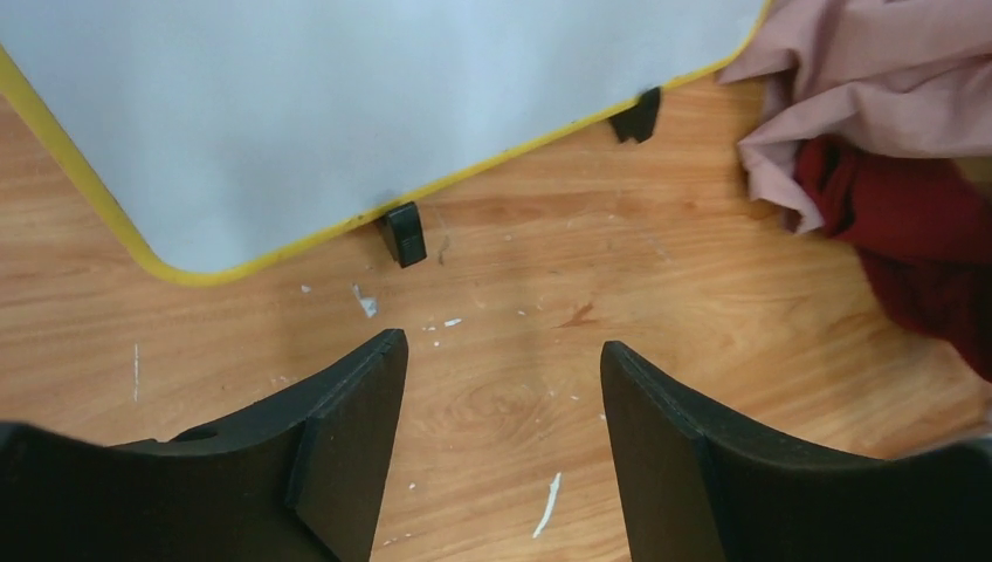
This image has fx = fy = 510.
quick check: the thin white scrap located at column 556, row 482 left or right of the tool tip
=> I'd say right.
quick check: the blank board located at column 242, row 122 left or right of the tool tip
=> I'd say left.
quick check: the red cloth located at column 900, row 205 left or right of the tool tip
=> I'd say right.
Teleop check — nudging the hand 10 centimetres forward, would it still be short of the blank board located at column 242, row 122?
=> Nope.
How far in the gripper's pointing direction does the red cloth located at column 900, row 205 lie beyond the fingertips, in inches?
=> Around 7.6 inches to go.
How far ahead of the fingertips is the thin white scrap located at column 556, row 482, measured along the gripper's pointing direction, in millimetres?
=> Approx. 9 millimetres.
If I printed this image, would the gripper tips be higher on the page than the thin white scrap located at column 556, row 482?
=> Yep.
